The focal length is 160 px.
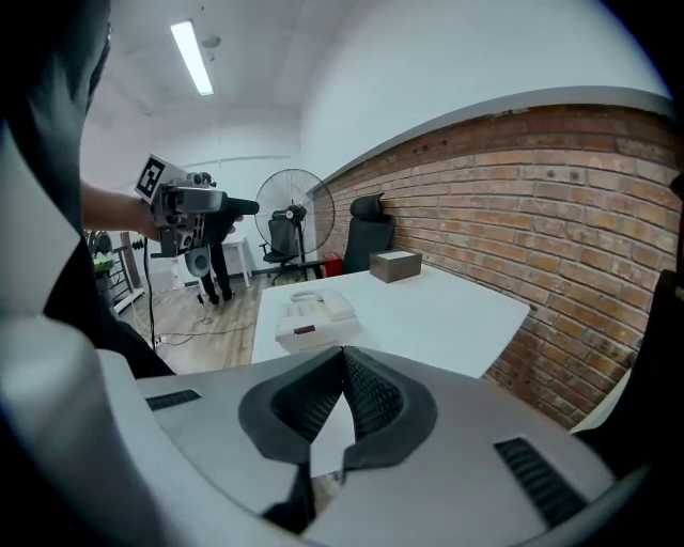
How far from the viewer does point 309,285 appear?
0.648 meters

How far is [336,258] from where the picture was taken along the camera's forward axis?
1863 millimetres

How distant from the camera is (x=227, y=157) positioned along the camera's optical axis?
2.118 metres

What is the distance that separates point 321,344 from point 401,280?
463mm

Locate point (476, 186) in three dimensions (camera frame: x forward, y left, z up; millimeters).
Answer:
(521, -557, 345)

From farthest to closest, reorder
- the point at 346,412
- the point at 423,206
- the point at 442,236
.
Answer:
1. the point at 423,206
2. the point at 442,236
3. the point at 346,412

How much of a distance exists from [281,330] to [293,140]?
11.186ft

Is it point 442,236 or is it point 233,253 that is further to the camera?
point 233,253

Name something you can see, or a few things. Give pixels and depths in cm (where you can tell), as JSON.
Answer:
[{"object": "phone", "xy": [311, 315], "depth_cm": 35.5}, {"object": "brick wall", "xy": [555, 247]}]

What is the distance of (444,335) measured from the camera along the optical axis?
338 millimetres

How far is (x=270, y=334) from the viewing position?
0.374m

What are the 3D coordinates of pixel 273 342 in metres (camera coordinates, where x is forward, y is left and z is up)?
(0.349, 0.166, -0.176)

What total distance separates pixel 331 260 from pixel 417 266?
120.5 cm

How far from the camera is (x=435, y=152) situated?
647 mm

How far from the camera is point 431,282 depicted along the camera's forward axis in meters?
0.627

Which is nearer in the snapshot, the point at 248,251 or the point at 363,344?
the point at 363,344

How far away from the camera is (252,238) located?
105.91 inches

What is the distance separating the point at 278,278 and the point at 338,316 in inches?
105.39
